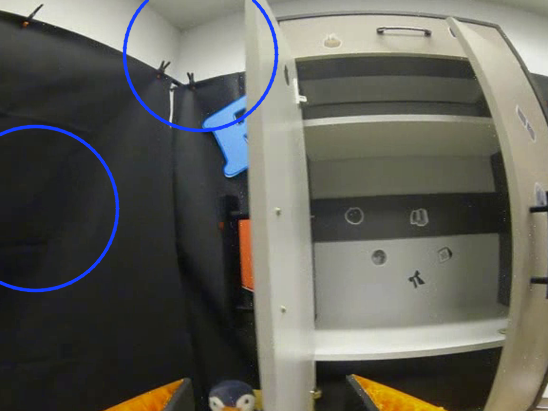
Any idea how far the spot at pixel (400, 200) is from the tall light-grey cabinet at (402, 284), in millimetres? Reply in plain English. 235 mm or so.
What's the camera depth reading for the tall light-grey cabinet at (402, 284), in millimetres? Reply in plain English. Around 680 mm.
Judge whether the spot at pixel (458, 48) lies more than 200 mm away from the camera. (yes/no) yes
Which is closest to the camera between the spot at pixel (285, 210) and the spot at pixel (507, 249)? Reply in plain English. The spot at pixel (285, 210) is nearer.
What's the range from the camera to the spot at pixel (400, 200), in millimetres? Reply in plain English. Estimated at 710 mm.
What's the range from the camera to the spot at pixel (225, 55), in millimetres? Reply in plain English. 1765 mm or so.
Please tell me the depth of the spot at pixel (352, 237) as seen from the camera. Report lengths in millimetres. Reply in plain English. The depth is 724 mm.
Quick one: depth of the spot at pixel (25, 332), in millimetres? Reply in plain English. That's 523 mm.
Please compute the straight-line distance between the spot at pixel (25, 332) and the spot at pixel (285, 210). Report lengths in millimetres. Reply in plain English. Straight line: 774 mm.
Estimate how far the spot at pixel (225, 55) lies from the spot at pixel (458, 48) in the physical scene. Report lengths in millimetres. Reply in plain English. Estimated: 1657 mm.
